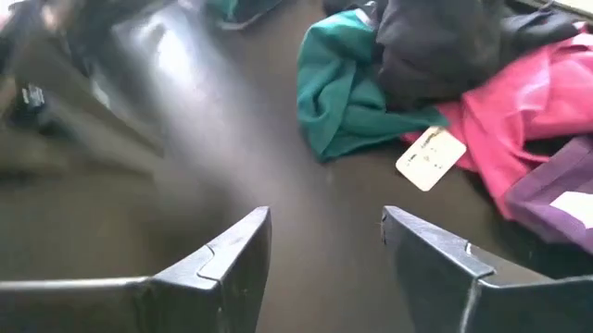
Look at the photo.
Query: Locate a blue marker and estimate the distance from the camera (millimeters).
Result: I can't answer that: there isn't a blue marker in the photo.
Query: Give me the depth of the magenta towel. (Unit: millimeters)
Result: Its depth is about 229 mm.
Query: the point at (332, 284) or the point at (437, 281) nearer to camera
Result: The point at (437, 281), I think.
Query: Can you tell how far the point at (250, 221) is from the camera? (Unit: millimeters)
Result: The camera is 91 mm from the point at (250, 221).
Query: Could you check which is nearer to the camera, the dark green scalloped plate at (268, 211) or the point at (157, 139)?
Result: This photo doesn't show any dark green scalloped plate.
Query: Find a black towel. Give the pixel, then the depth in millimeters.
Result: (445, 47), 227 mm
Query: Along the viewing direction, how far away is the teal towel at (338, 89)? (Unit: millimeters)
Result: I'd estimate 267 mm.
